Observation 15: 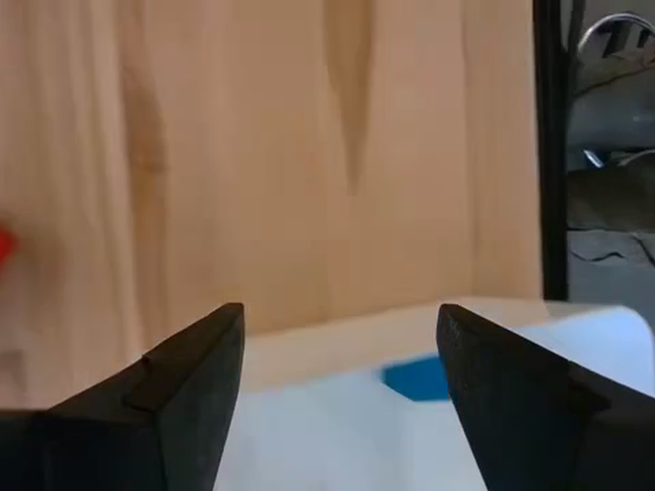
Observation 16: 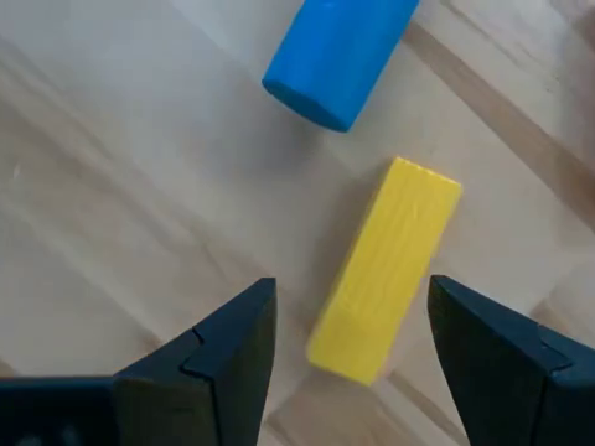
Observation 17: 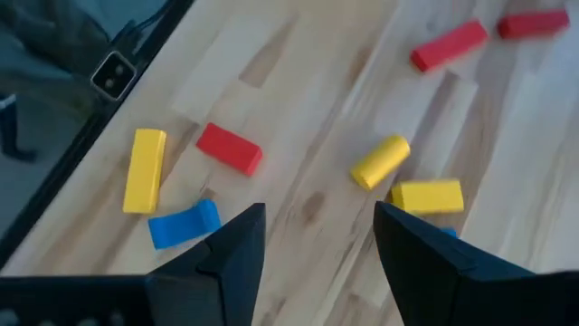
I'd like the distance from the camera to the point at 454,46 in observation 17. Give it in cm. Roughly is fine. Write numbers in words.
Thirty-five centimetres.
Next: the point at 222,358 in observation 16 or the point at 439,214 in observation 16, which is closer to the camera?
The point at 222,358 in observation 16.
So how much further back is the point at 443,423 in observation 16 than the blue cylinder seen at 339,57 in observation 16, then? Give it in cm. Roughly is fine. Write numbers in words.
Four centimetres.
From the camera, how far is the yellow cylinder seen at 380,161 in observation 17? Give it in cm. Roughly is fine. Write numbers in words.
Thirty centimetres.
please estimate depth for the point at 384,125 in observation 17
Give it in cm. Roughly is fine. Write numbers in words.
Thirty-four centimetres.
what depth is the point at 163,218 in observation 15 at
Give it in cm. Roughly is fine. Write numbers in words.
Nineteen centimetres.
